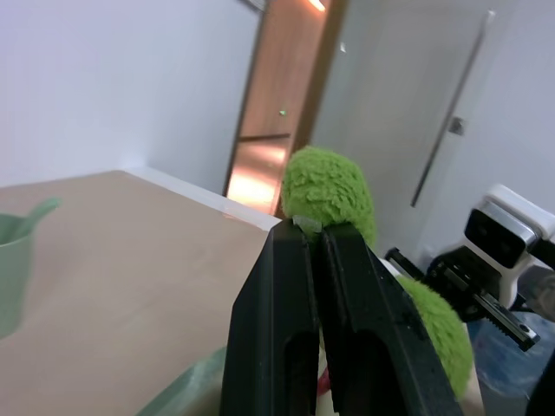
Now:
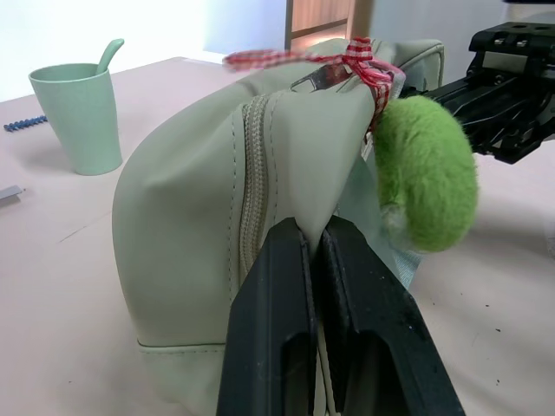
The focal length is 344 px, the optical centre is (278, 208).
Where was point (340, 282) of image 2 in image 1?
on the gripper
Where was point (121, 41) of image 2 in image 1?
[56, 202]
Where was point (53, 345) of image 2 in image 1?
out of view
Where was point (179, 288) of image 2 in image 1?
out of view
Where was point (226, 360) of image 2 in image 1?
on the gripper
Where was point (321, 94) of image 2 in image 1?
out of view
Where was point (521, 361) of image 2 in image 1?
out of view
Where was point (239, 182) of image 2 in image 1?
out of view
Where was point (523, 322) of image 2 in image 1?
out of view
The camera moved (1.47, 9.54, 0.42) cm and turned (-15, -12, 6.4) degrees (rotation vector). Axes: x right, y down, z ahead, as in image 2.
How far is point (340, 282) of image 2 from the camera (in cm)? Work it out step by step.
In image 1: it moves with the camera, so can't triangulate
Estimated depth ~ 6.6 cm
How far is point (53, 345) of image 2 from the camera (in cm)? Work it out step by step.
In image 1: out of view, so can't triangulate
Estimated depth ~ 20.9 cm
